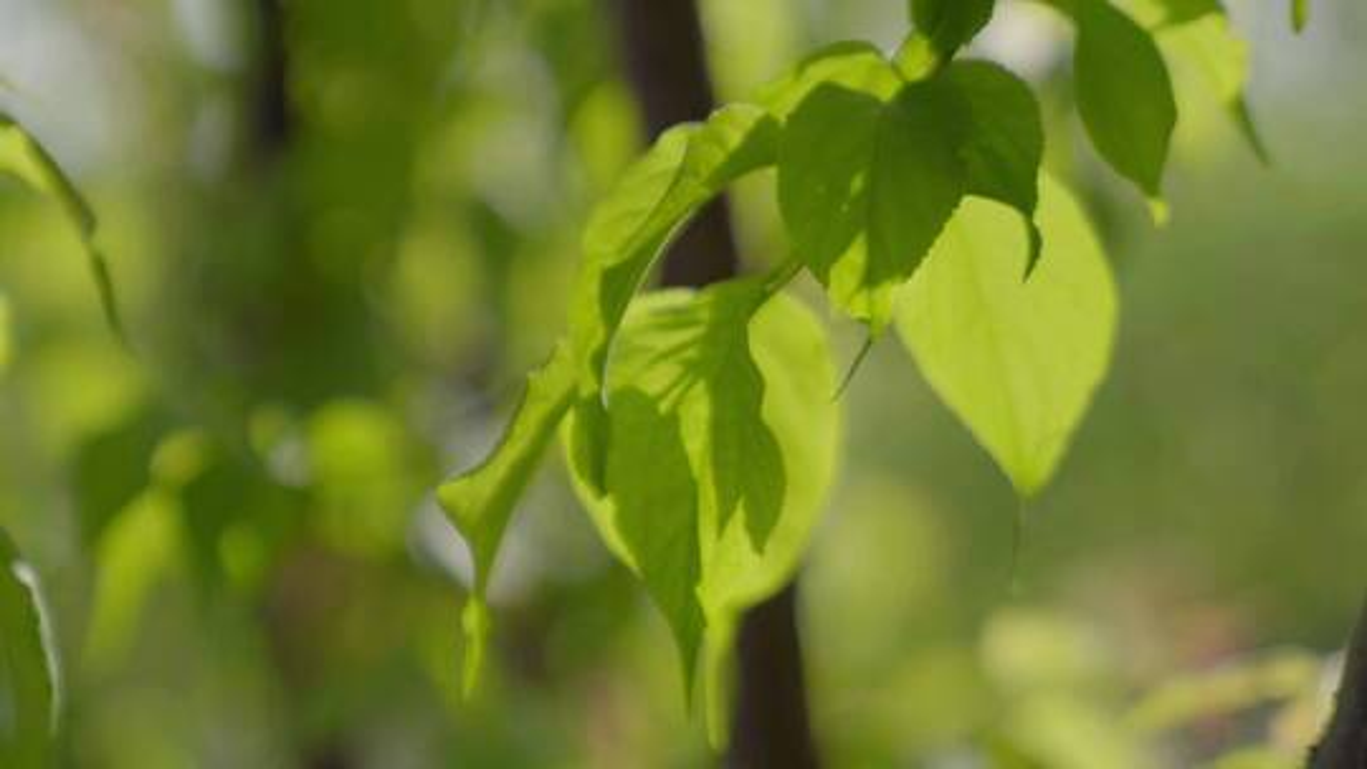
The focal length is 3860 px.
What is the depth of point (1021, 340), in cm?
78.0
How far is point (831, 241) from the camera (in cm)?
70.9
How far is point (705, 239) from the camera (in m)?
0.994
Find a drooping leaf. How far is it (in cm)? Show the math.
Position in the image: (712, 459)
Endpoints: (717, 737), (732, 282)
Apparent size = sqrt((732 - 717)**2 + (737 - 282)**2) = 455 px
Physical size ~ 8.8 cm
Distance from the camera = focal length * physical size / apparent size = 3860 * 8.8 / 455 = 74.7 cm
